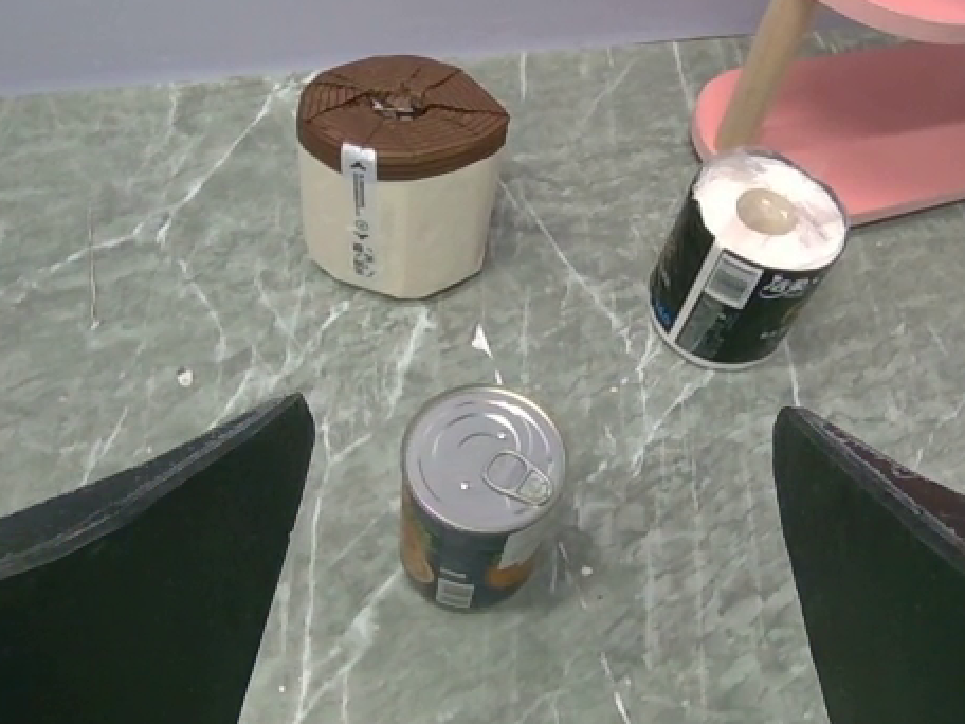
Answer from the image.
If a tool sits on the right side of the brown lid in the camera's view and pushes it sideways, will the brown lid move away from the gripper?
yes
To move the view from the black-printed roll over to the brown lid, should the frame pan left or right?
left
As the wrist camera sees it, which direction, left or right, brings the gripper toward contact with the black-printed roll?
right
